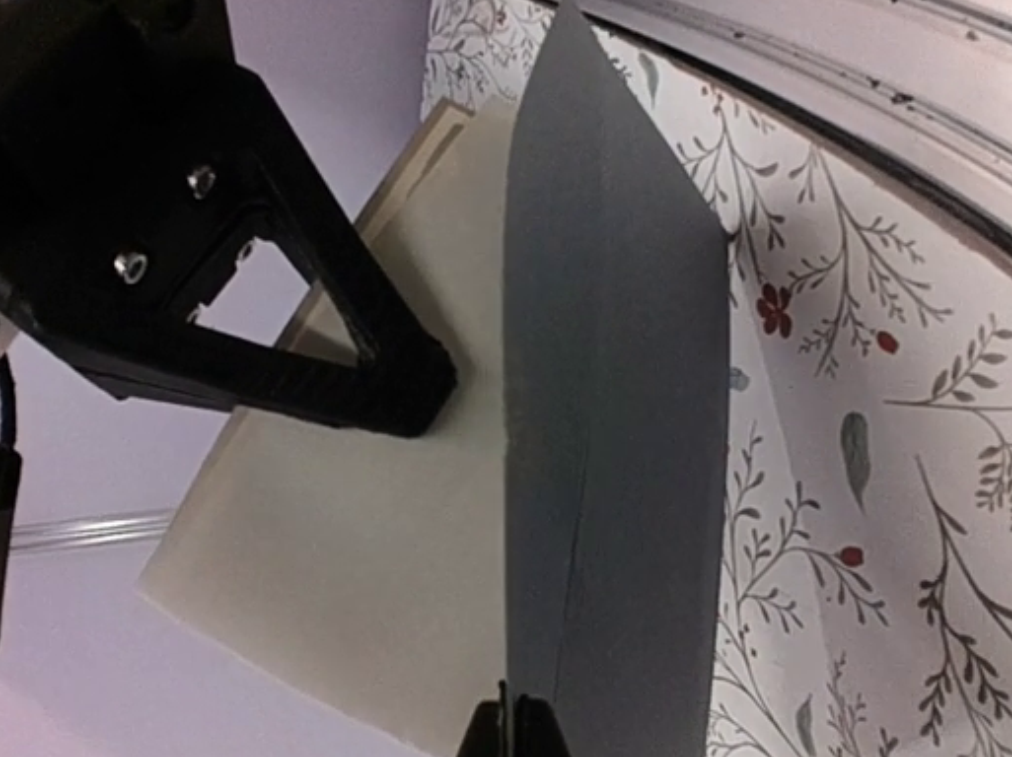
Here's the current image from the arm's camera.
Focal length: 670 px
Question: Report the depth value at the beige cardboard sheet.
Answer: ~0.119 m.

